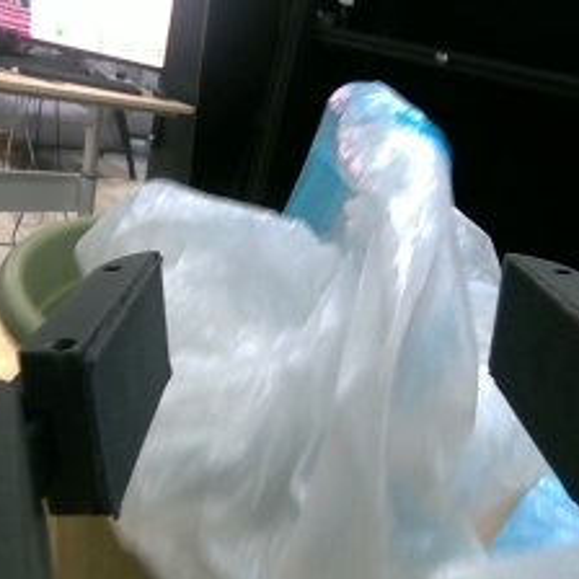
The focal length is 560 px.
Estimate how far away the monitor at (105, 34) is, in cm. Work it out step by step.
True span ≈ 48.9 cm
Edge pixels: (9, 34), (166, 34)
Span in the image = 166 − 9 = 157 px
Distance from the camera = focal length × true span ÷ span in the image = 560 × 48.9 ÷ 157 = 174.4 cm
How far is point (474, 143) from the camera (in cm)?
133.3
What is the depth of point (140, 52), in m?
1.891
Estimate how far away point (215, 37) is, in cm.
165.2
